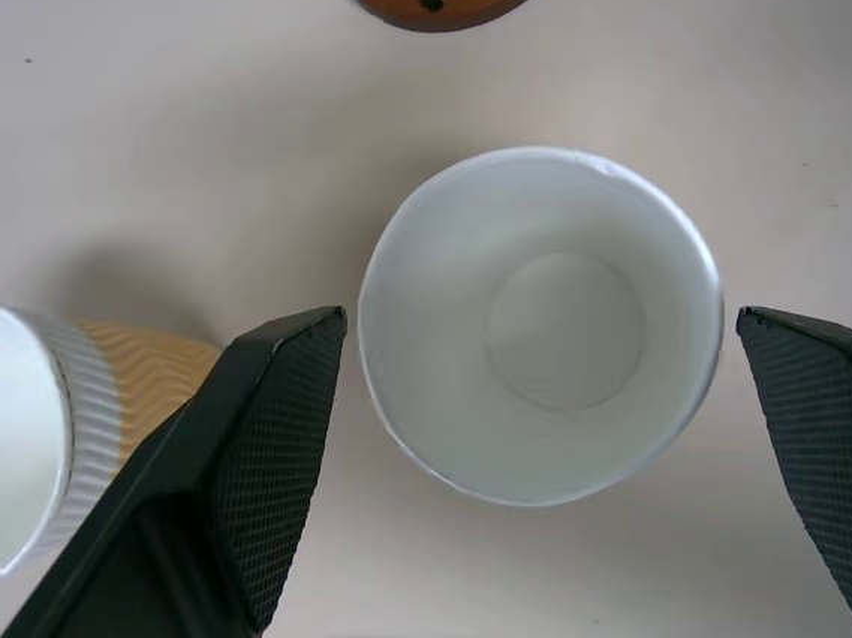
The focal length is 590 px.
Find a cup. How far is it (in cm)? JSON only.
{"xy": [541, 319], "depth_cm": 20.5}
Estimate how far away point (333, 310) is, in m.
0.100
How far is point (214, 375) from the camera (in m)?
0.071
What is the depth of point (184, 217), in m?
0.249
